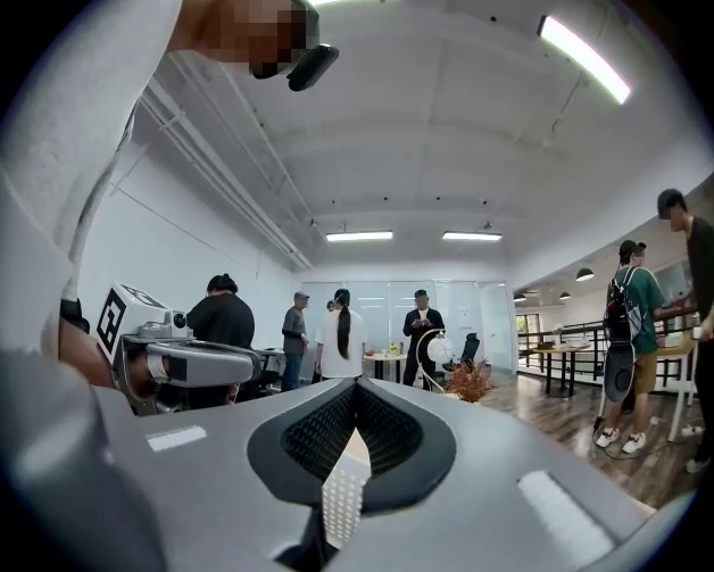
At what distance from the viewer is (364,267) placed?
405.7 cm

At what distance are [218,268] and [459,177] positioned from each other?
13.640 feet

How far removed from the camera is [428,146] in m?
2.037

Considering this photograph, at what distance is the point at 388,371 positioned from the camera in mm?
3185

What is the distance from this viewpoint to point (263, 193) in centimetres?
280.0

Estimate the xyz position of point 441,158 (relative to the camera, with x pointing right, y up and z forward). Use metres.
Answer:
(1.336, 2.021, 2.208)

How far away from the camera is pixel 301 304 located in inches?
96.29

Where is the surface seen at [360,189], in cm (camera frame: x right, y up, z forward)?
(7.4, 179.1, 294.9)

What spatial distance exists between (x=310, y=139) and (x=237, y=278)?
234.5 centimetres

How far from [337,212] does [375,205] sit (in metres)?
0.793

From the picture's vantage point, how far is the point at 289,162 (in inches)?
90.72

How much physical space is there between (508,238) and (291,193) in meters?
5.290

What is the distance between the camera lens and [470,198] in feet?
9.611

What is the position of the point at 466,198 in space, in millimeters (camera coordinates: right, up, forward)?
(2227, 1791, 2945)

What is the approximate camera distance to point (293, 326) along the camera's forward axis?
2.244 metres

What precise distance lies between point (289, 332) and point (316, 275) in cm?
209.5

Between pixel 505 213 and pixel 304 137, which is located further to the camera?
pixel 505 213

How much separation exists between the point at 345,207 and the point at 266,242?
1.734 m

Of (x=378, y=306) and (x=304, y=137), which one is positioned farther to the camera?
(x=378, y=306)

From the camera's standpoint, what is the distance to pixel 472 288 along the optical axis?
364.9 centimetres
